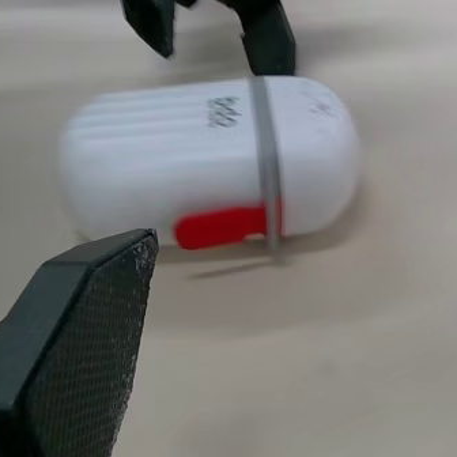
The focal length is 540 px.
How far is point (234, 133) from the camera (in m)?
0.18
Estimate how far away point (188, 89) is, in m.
0.21
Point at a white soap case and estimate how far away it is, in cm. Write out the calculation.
Position in the image: (218, 162)
Edges: (62, 178), (357, 150)
Apparent size = √((357 - 62)² + (178 - 150)²) = 296 px
True size ≈ 10.3 cm
Depth = focal length · true size / apparent size = 540 · 10.3 / 296 = 18.8 cm
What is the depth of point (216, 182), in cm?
17.7
